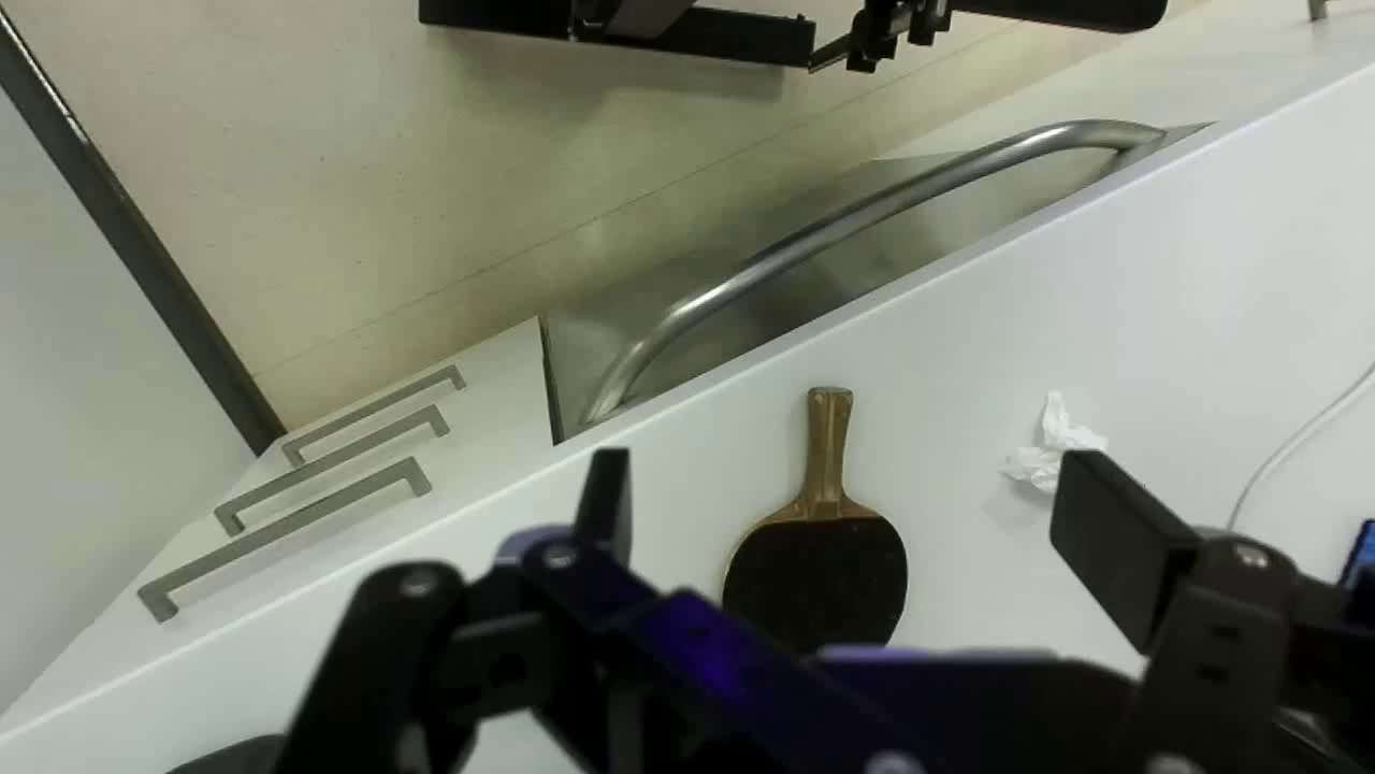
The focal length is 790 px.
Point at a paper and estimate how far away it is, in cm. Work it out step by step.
Position in the image: (1033, 463)
Opposite edges: (1018, 480), (1073, 424)
Apparent size = sqrt((1073 - 1018)^2 + (480 - 424)^2) = 78 px
True size: about 5.6 cm
Depth = focal length * true size / apparent size = 790 * 5.6 / 78 = 56.7 cm
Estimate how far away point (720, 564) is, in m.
0.56
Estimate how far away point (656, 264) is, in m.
0.99
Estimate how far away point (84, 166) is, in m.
0.82
